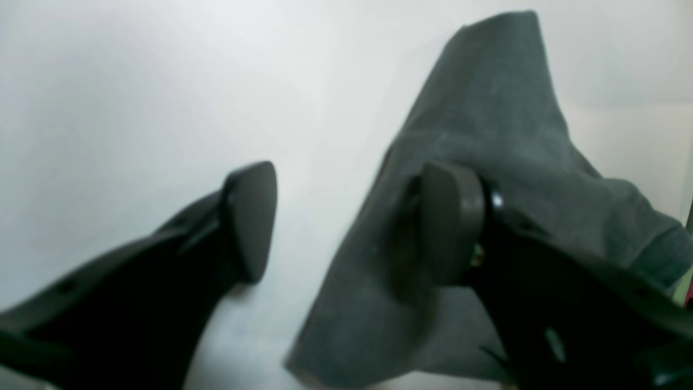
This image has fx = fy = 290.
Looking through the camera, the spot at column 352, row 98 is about 129 millimetres away.
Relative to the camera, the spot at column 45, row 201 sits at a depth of 89 millimetres.
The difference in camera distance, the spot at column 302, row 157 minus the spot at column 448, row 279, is 35 millimetres.
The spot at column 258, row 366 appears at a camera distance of 124 millimetres.
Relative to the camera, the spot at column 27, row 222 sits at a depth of 88 millimetres.
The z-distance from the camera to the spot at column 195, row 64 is 101 millimetres.
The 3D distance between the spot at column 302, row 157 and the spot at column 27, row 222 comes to 90 millimetres.
